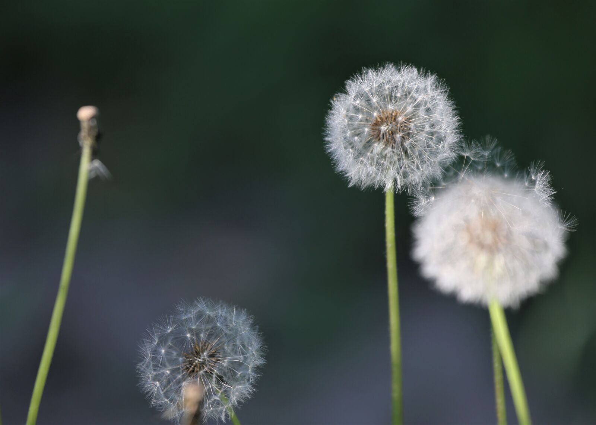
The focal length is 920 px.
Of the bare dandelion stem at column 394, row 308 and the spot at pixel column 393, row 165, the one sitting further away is the spot at pixel column 393, row 165.
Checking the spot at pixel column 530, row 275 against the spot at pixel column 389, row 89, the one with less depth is the spot at pixel column 530, row 275.
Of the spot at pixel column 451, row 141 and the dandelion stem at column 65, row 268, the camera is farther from the spot at pixel column 451, row 141.
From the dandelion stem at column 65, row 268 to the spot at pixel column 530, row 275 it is 14.5 cm.
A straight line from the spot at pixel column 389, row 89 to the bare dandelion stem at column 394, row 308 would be 10.8 cm long.
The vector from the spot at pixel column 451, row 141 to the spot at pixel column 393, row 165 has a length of 2.6 cm.
